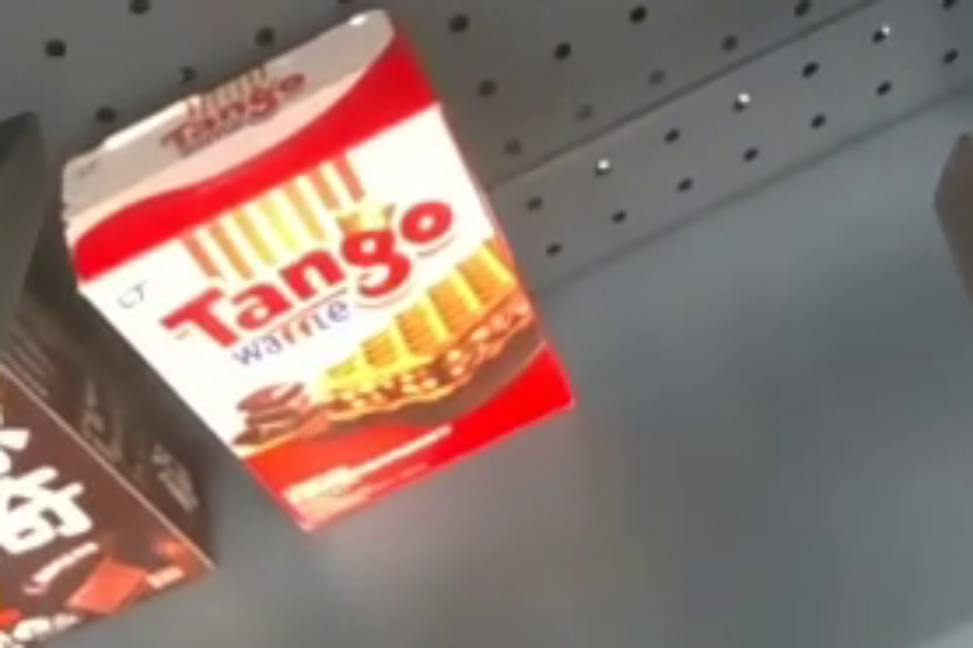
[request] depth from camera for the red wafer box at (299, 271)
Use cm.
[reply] 29.6cm, roughly.
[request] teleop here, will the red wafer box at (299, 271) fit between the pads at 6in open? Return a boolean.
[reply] True
